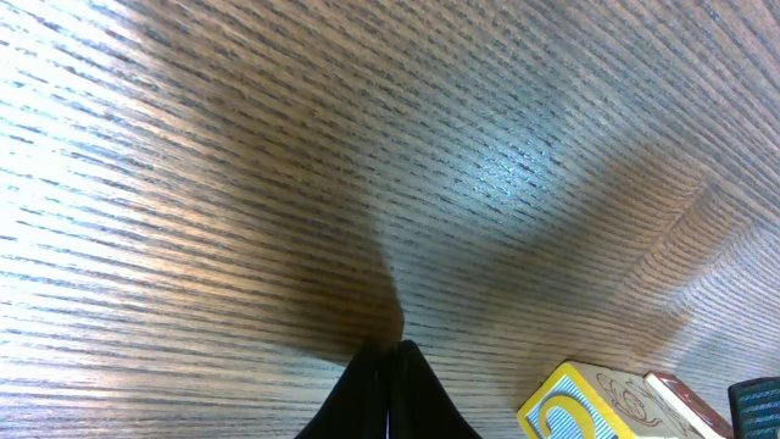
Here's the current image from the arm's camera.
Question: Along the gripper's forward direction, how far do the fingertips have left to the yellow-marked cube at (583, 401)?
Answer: 0.5 in.

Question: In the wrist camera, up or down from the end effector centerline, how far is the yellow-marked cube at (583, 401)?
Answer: 1.2 in down.

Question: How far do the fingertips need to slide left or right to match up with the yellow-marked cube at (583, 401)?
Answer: 2.4 in to the right.

